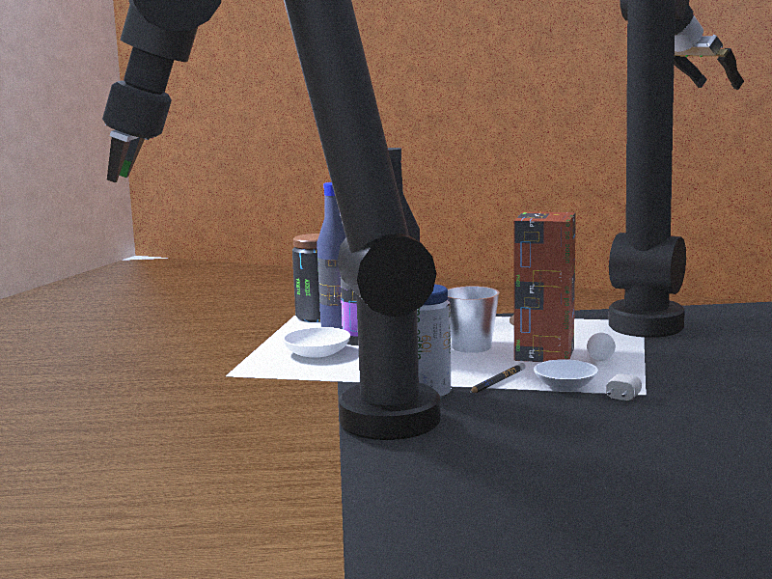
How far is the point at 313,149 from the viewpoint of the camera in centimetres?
554.4

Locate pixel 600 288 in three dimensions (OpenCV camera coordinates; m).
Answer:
(1.021, -0.007, 5.072)

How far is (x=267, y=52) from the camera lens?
18.125ft

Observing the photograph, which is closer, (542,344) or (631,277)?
(542,344)

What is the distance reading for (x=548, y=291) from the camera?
1481 millimetres

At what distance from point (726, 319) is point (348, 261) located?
0.745 meters

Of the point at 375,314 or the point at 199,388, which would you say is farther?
the point at 199,388

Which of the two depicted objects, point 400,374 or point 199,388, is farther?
point 199,388

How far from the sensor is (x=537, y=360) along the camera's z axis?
1.510 m

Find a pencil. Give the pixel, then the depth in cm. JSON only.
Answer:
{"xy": [497, 377], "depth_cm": 142.4}

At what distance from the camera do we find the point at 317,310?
68.52 inches

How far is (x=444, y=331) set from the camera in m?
1.353

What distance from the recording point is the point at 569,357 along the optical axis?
4.968 ft

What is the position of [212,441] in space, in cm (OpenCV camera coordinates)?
(-54.2, 47.5, 333.6)

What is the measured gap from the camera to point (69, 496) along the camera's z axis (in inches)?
116.88

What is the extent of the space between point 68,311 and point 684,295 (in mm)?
2862

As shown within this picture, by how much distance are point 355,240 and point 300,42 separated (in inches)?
8.96

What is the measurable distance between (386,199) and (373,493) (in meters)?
0.328
